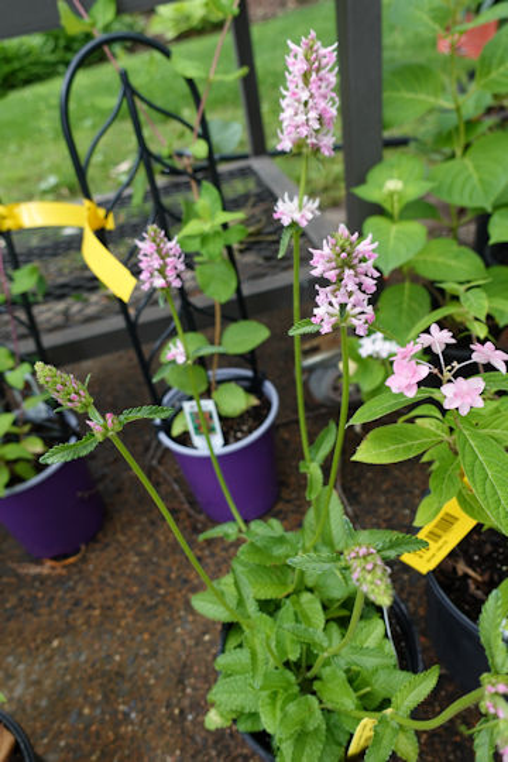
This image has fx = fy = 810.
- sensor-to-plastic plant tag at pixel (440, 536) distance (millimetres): 829
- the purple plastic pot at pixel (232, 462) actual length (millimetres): 215
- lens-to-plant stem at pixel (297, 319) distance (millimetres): 740
